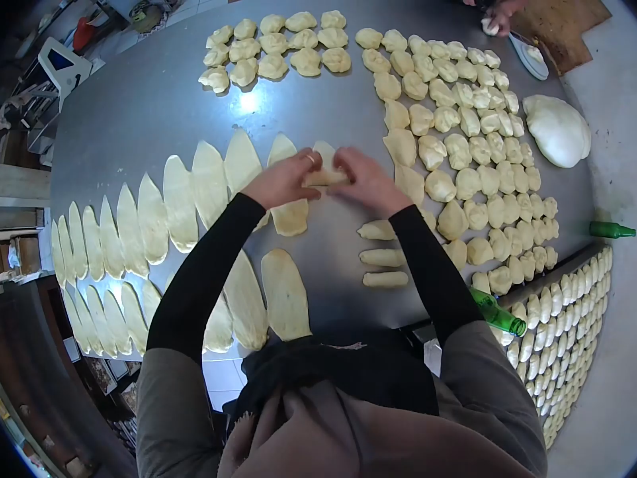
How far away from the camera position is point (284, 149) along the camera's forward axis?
1.410 ft

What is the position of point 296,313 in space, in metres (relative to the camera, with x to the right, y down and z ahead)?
(-0.041, 0.140, 0.446)

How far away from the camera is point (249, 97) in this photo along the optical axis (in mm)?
423

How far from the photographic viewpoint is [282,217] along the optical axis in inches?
17.23

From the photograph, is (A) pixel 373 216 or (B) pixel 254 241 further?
(A) pixel 373 216

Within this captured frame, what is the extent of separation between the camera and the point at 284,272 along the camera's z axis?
443 millimetres

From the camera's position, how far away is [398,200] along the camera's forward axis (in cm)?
35.9

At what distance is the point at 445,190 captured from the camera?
0.422 meters

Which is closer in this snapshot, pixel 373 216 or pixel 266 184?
pixel 266 184

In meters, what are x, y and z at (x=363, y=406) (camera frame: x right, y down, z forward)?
(0.032, 0.125, 0.150)

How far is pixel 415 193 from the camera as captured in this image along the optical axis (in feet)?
1.384

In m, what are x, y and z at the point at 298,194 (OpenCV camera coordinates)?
(-0.031, -0.070, 0.378)

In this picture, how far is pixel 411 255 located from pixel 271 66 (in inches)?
16.97

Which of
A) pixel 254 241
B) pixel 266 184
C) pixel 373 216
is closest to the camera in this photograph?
pixel 266 184

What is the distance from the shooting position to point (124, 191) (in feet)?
1.348

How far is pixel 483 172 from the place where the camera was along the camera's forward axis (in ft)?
1.395

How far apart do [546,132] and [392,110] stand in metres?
0.433

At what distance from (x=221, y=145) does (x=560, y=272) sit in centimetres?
96.1

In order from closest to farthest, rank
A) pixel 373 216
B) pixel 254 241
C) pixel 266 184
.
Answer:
pixel 266 184, pixel 254 241, pixel 373 216

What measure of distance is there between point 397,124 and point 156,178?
0.496 m

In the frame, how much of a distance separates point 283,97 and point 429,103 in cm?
30.8

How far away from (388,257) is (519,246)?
0.339 metres
